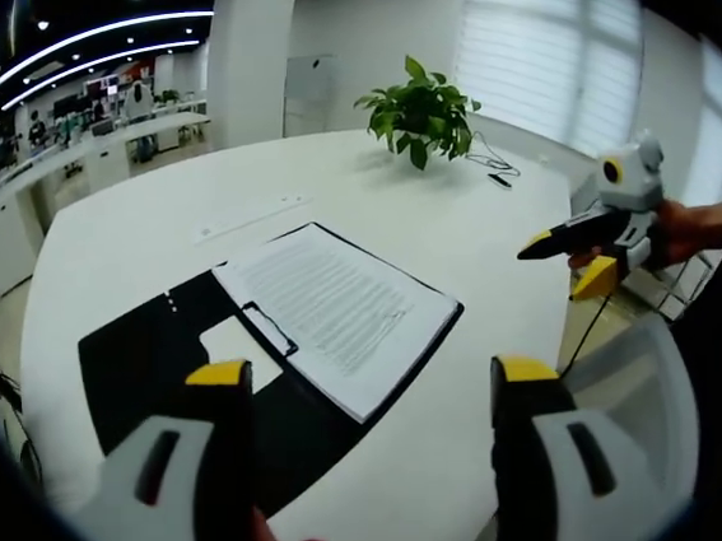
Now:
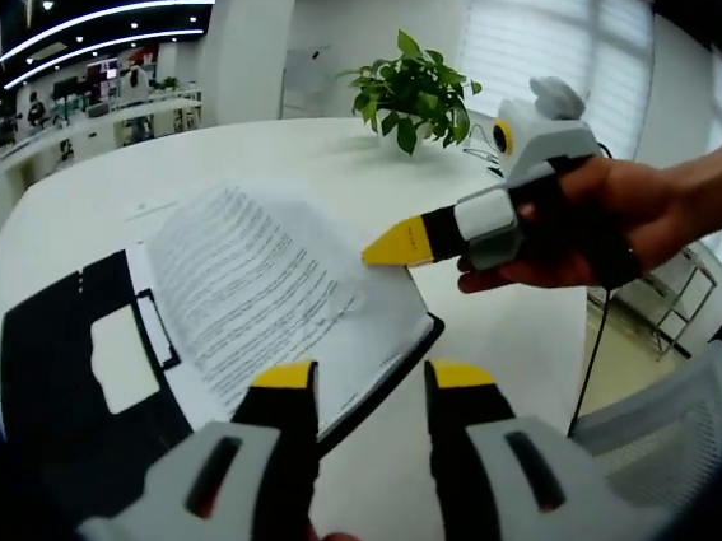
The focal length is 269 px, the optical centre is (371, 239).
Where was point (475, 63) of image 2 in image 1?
[472, 65]
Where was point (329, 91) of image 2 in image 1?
[330, 98]
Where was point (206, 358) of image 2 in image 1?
[319, 341]
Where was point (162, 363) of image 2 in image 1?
[284, 352]
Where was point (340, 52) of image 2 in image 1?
[340, 61]
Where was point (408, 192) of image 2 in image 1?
[426, 207]
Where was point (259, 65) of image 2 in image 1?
[262, 77]
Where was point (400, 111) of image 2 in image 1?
[412, 132]
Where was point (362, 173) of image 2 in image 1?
[386, 191]
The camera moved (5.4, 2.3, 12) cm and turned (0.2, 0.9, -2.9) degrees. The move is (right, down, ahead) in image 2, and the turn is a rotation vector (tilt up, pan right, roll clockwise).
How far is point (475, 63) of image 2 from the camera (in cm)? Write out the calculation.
Match in image 1: (472, 65)
Lens distortion: too large to triangulate
Depth ≈ 183.0 cm
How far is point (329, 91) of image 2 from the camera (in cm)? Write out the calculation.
Match in image 1: (330, 98)
Lens distortion: too large to triangulate
Depth ≈ 276.5 cm
